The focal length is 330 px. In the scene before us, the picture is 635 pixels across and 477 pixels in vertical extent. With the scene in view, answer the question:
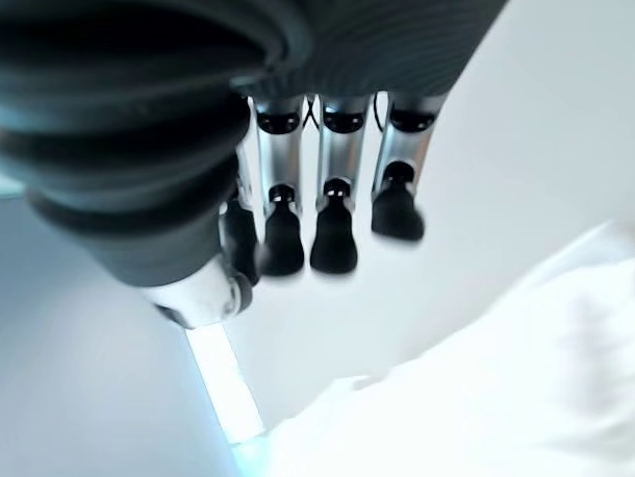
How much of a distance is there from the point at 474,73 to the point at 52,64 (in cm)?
48.4

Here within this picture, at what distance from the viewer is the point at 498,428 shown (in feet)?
1.10

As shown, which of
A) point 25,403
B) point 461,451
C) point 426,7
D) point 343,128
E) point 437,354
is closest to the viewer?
point 426,7

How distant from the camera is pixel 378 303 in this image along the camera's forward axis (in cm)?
53.3

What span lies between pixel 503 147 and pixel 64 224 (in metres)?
0.46

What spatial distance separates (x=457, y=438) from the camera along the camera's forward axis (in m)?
0.35

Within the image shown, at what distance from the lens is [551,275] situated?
15.74 inches

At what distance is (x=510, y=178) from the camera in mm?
414

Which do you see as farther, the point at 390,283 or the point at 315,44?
the point at 390,283

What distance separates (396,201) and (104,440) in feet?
3.44

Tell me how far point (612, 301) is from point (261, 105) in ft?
1.39

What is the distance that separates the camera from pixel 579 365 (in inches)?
13.45

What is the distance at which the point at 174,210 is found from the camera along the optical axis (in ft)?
0.21

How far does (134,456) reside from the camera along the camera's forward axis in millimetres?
813

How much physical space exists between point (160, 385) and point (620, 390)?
3.216 feet

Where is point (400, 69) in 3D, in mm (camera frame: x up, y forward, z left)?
(39, 79, -19)

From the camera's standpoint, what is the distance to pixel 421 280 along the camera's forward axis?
488mm

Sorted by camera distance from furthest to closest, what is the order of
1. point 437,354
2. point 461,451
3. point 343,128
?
point 437,354
point 461,451
point 343,128

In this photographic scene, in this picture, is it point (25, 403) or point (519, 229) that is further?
point (25, 403)

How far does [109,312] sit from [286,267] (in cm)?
105.1

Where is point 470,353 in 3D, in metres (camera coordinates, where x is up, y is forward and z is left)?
(-0.140, 0.409, -0.185)

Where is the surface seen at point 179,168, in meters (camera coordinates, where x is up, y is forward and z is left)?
(0.013, 0.059, 0.025)

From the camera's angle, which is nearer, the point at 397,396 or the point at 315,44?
the point at 315,44
